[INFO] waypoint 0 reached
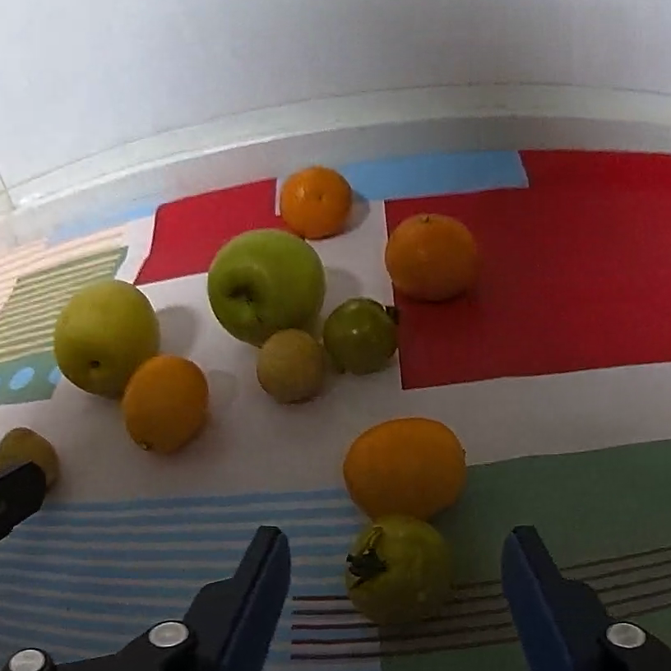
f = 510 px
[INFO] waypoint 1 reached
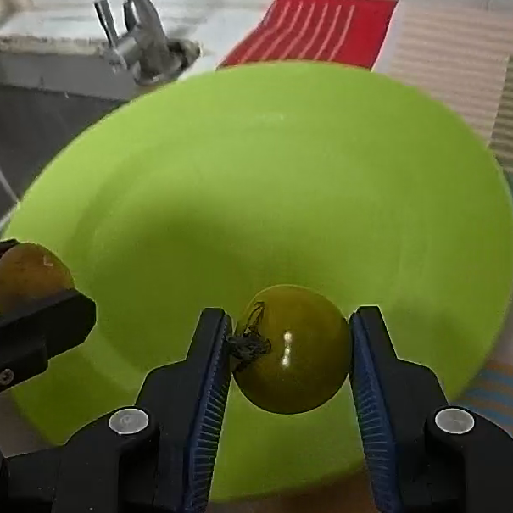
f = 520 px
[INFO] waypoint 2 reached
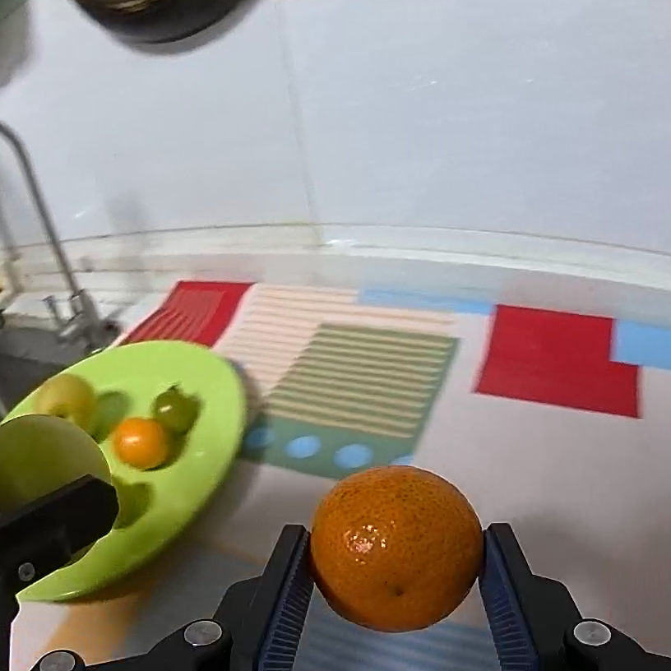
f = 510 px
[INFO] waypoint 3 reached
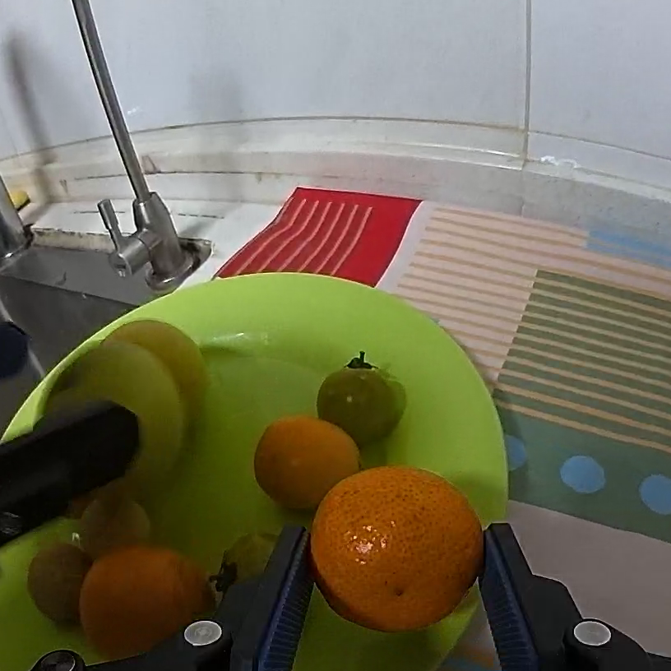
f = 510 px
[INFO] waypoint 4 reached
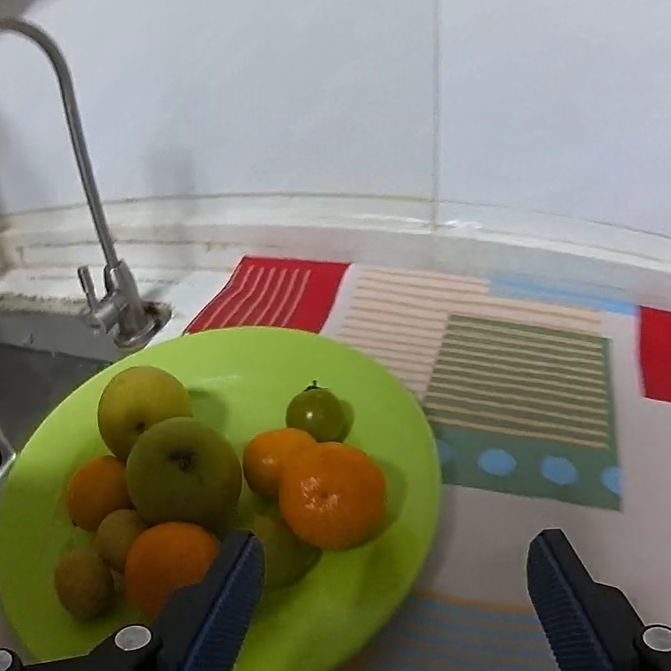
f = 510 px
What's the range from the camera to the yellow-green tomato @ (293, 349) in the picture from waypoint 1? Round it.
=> 10 centimetres.
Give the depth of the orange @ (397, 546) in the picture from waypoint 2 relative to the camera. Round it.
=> 10 centimetres.
